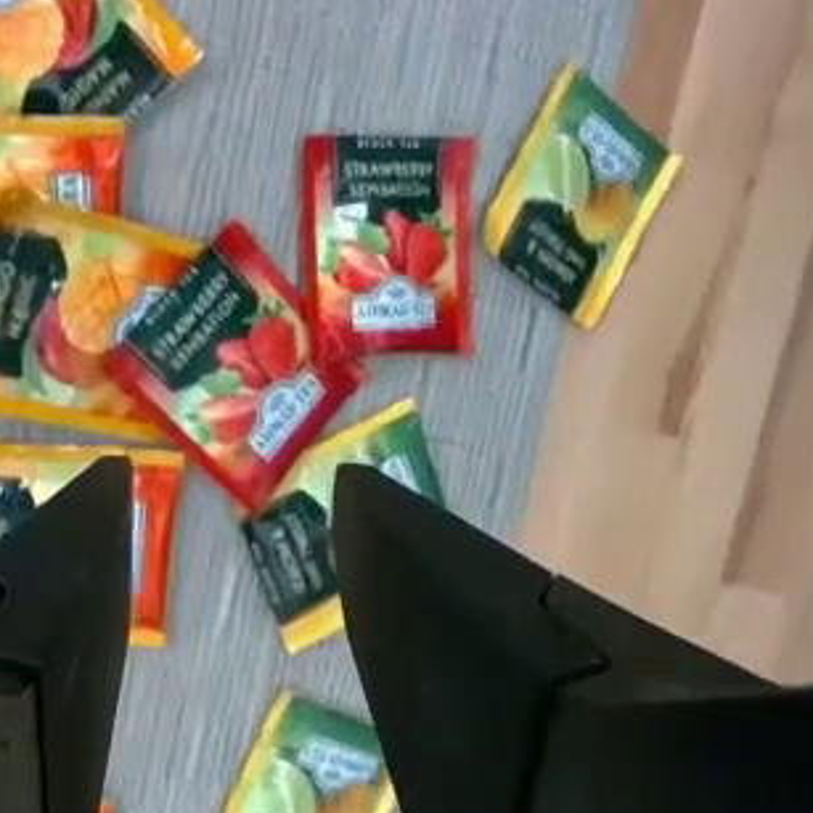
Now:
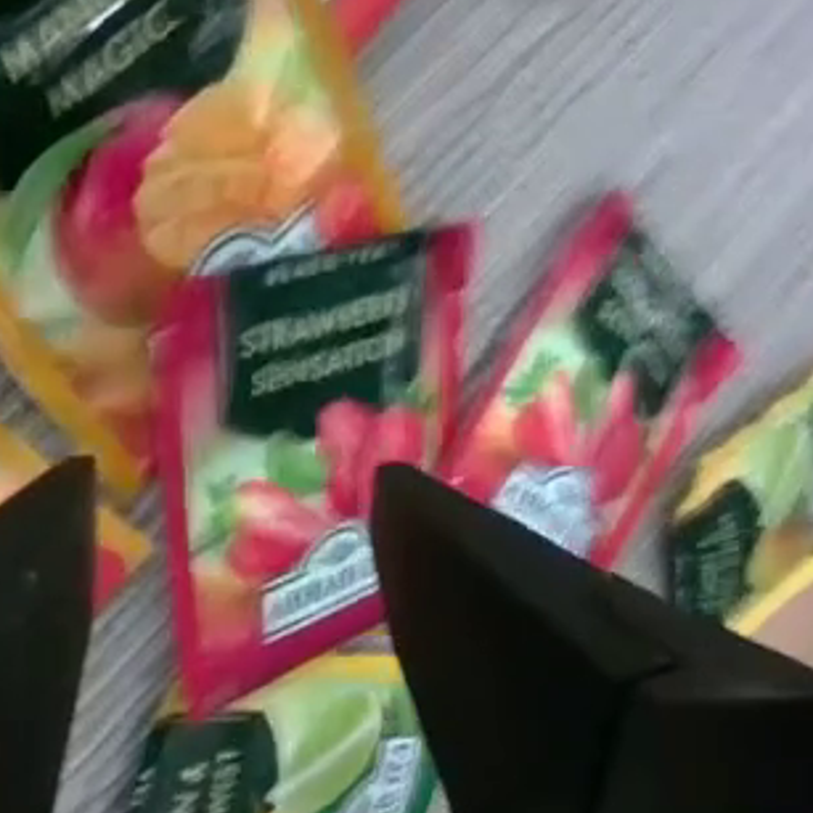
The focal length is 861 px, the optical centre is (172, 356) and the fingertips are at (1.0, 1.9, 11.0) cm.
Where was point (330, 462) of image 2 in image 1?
[237, 369]
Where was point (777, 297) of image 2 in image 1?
[485, 82]
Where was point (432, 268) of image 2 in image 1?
[230, 254]
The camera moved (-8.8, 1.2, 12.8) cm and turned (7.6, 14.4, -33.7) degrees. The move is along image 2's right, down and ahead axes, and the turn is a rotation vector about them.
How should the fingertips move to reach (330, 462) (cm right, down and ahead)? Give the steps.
Same point in image 1: (237, 369)
Lens distortion: small
Without the rotation = (237, 369) rotated by (-7.6, -14.4, 33.7) degrees = (-22, 451)
Parallax in x = -22 - 330 = -352 px
Pixels from centre = -22 - 172 = -194 px
Depth = (focal length × move right - pixels from centre × move ahead) / parallax = (861 × (-8.8) - (-194) × 12.8) / (-352) = (-7576.8 - (-2483.2)) / (-352) = -5093.6 / (-352) = 14.5 cm
Right of the camera = (x - centre x) × depth / focal length = (330 - 172) × 14.5 / 861 = 2.7 cm
Down from the camera = (y - centre y) × depth / focal length = (462 - 356) × 14.5 / 861 = 1.8 cm
Offset = (right, down, depth) - fingertips = (2.7, 1.8, 14.5) - (1.0, 1.9, 11.0) = (1.7, -0.1, 3.5) cm
Would the fingertips close on that exact spot? no
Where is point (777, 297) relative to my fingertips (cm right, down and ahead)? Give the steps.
Same point in image 1: (485, 82)
Lens distortion: small
Without the rotation = (485, 82) rotated by (-7.6, -14.4, 33.7) degrees = (321, 352)
Parallax in x = 321 - 777 = -456 px
Pixels from centre = 321 - 172 = 149 px
Depth = (focal length × move right - pixels from centre × move ahead) / parallax = (861 × (-8.8) - 149 × 12.8) / (-456) = (-7576.8 - 1907.2) / (-456) = -9484 / (-456) = 20.8 cm
Right of the camera ≈ 14.8 cm
Down from the camera ≈ -1.4 cm
Offset = (right, down, depth) - fingertips = (14.8, -1.4, 20.8) - (1.0, 1.9, 11.0) = (13.8, -3.3, 9.8) cm
Would the fingertips close on that exact spot? no
